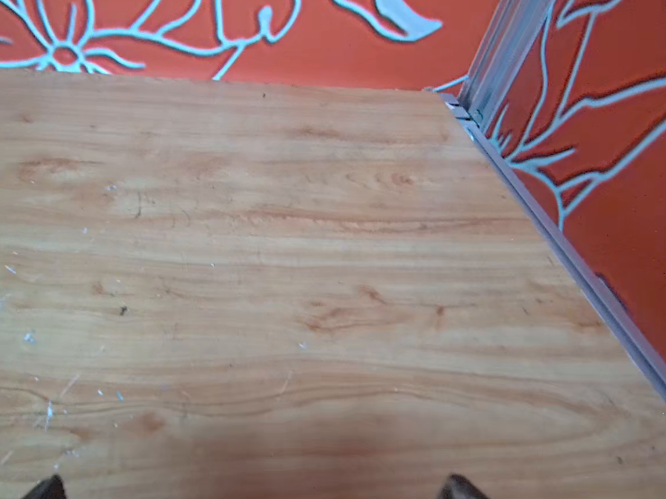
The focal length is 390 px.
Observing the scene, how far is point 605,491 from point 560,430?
2.6cm

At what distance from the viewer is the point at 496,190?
0.351 m

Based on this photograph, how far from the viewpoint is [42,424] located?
14.6 cm

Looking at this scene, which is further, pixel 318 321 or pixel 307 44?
pixel 307 44

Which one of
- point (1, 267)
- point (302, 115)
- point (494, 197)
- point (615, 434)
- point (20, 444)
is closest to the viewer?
point (20, 444)

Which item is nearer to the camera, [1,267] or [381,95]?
[1,267]

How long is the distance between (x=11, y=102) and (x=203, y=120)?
169mm

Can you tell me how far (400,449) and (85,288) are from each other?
181mm

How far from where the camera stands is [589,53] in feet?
1.308

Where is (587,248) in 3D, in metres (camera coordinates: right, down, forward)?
(0.211, 0.001, 0.389)

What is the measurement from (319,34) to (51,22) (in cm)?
27.3

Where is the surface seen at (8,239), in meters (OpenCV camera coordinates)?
(-0.199, -0.007, 0.205)

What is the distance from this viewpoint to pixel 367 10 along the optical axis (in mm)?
426

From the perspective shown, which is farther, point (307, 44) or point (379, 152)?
point (307, 44)

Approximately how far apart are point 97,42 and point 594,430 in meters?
0.493

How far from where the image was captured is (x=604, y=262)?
37.4cm

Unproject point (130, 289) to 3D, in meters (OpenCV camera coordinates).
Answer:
(-0.116, 0.021, 0.203)

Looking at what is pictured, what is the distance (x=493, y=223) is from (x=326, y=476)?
221mm

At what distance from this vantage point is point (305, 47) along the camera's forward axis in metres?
0.434

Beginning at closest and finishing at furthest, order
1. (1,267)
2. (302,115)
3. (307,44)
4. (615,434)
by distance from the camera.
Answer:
(1,267) < (615,434) < (302,115) < (307,44)

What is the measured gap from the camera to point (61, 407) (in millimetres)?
152

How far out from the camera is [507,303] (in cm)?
26.5

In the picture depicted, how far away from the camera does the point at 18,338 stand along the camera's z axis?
167mm
